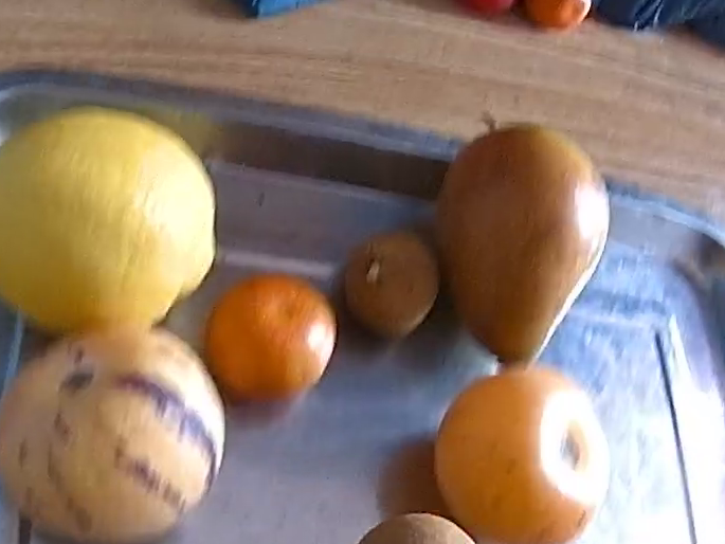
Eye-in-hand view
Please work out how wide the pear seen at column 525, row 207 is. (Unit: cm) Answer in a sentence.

A gripper closing on the pear seen at column 525, row 207 needs an opening of about 5.1 centimeters.

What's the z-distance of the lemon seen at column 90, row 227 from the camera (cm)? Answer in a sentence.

The photo places the lemon seen at column 90, row 227 at a depth of 16.1 centimeters.

